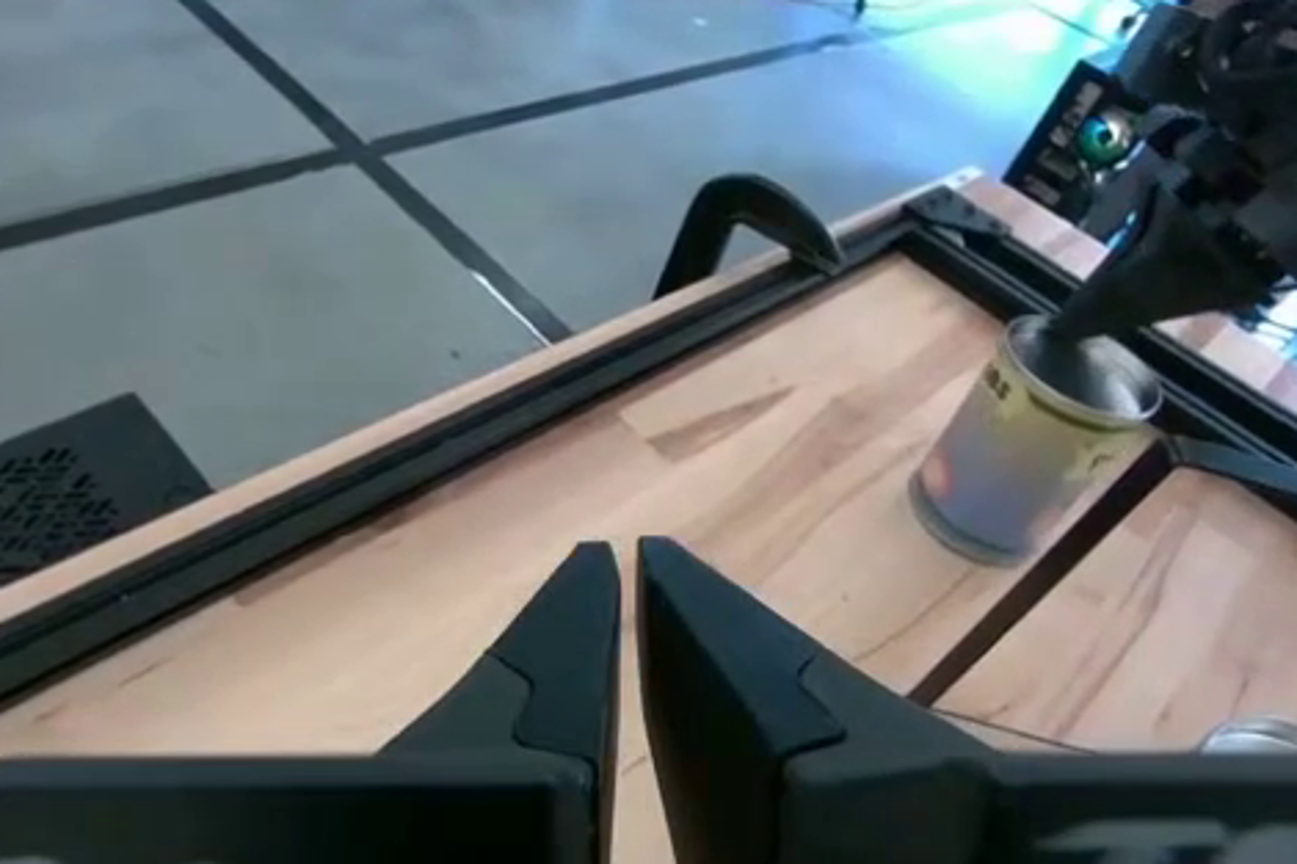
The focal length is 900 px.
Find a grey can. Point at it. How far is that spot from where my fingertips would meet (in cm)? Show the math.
Where the fingertips would meet: pixel (624, 579), depth ≈ 11.0 cm
Grey can: pixel (1063, 401), depth ≈ 37.0 cm
Forward = object depth - fingertip depth = 37.0 - 11.0 = 26.0 cm
Right of the fingertips ≈ 20.8 cm
Down from the fingertips ≈ -2.8 cm
Distance = sqrt(forward^2 + right^2 + down^2) = sqrt(26.0^2 + 20.8^2 + (-2.8)^2) = 33.4 cm
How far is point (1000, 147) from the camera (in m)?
2.966
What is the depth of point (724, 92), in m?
2.830
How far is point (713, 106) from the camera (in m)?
2.734
